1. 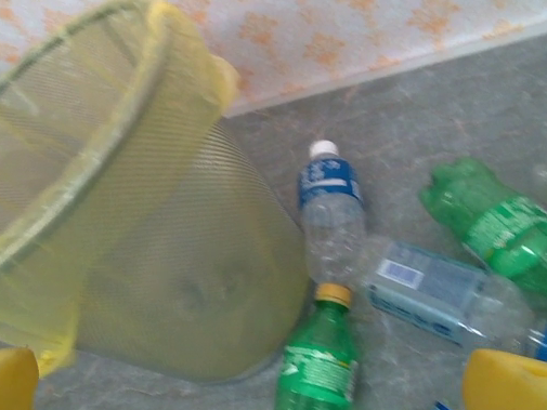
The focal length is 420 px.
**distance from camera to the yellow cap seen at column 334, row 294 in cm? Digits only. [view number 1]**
37.5

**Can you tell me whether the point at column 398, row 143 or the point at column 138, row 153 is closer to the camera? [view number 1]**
point at column 138, row 153

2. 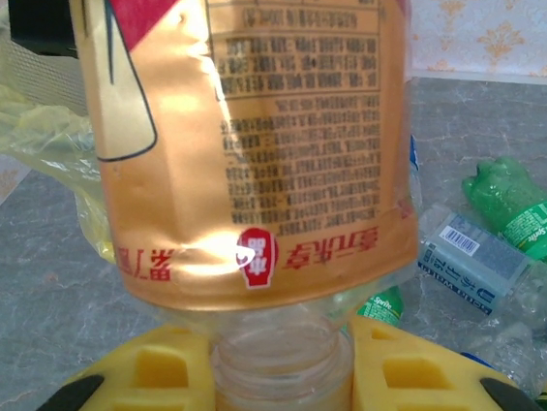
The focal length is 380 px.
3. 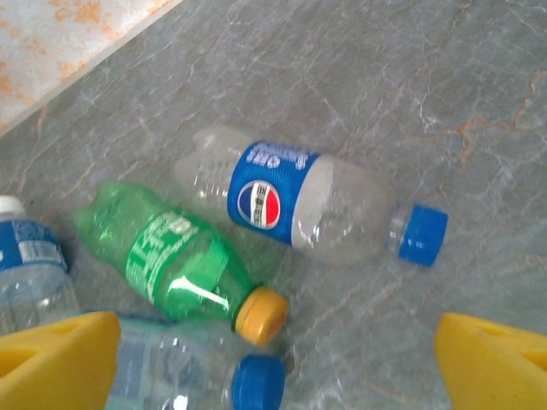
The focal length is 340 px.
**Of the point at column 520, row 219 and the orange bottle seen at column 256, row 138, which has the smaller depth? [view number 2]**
orange bottle seen at column 256, row 138

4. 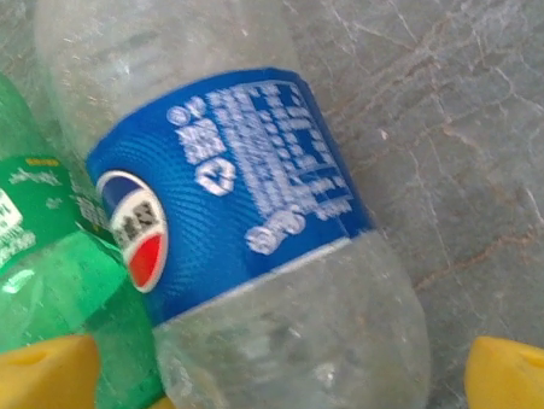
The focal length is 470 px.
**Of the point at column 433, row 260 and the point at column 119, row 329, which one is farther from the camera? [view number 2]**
point at column 119, row 329

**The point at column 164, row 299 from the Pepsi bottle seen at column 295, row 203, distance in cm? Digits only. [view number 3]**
9.3

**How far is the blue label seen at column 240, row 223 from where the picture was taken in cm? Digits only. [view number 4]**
8.5

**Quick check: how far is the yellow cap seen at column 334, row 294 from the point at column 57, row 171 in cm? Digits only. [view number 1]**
29.0

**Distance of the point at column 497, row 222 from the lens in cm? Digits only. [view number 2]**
36.0

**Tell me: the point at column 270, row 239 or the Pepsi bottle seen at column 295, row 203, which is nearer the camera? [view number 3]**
Pepsi bottle seen at column 295, row 203

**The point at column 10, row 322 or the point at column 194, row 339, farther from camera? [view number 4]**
point at column 10, row 322

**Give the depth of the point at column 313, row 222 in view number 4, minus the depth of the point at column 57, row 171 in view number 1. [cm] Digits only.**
-31.9

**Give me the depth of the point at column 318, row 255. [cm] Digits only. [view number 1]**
39.1

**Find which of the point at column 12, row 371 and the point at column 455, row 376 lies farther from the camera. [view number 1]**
point at column 455, row 376

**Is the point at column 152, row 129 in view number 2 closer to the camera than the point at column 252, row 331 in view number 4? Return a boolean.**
true

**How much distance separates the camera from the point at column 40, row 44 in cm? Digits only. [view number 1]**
36.3

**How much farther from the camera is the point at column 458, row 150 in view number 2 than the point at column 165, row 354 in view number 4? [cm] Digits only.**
36.9

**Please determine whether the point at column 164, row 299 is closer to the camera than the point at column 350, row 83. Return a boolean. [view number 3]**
true

